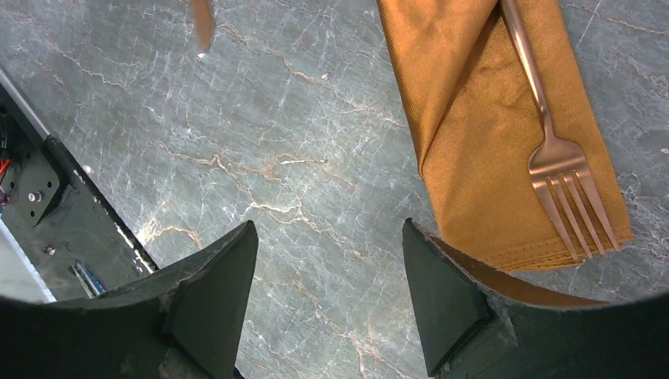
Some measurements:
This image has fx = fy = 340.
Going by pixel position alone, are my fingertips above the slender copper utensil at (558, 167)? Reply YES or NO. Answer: NO
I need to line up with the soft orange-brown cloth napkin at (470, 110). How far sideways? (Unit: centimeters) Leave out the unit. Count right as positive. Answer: +7.7
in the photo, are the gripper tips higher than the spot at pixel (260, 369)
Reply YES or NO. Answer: YES
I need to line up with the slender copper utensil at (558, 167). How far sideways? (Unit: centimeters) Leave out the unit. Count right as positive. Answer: +11.7
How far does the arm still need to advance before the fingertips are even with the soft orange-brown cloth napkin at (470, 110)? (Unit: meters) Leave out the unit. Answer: 0.070
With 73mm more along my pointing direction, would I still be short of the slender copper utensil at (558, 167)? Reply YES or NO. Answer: NO
